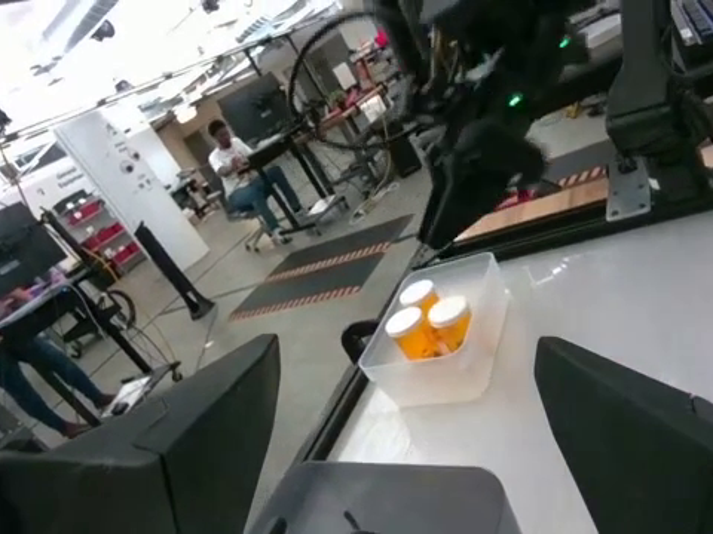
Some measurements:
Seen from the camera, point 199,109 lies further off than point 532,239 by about 4.65 m.
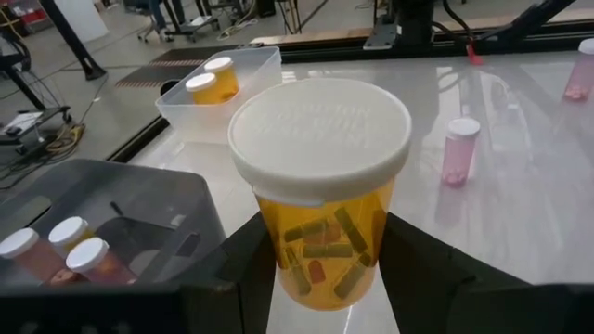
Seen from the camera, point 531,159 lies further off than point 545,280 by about 0.08 m.
